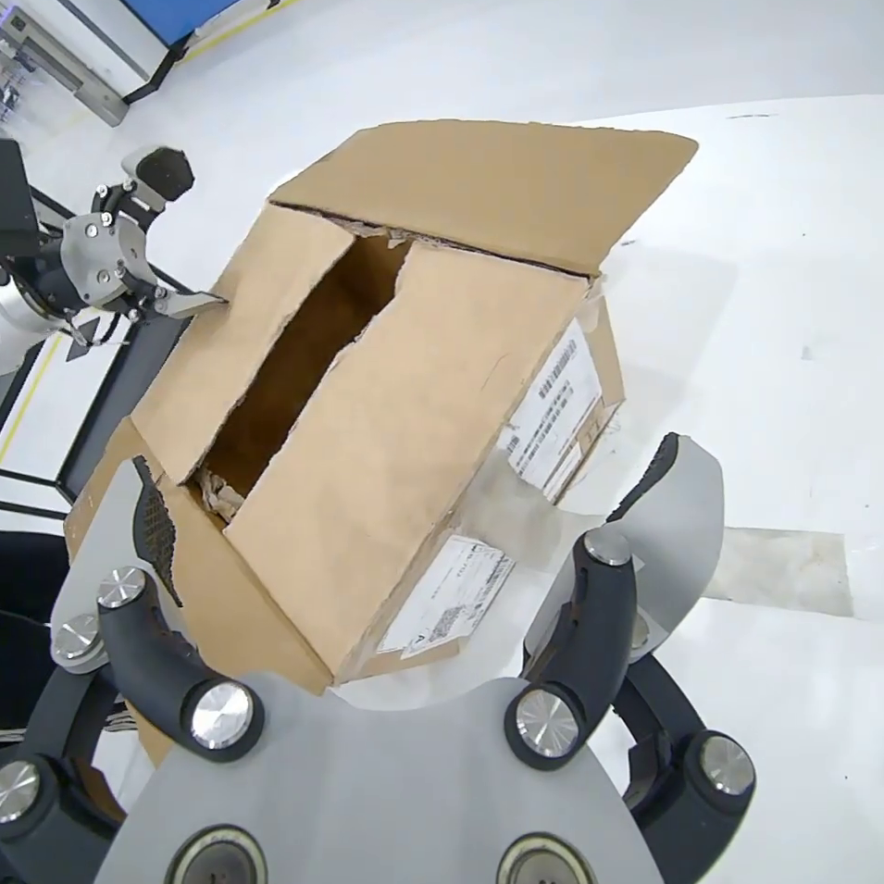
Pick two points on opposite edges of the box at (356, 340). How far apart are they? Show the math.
True span: about 33.1 cm
Endpoints: (232, 259), (569, 480)
Span in pixels = sqrt((569 - 232)^2 + (480 - 259)^2) = 403 px
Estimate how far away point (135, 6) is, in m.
3.29
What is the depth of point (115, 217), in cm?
35.0
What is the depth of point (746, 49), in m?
1.06
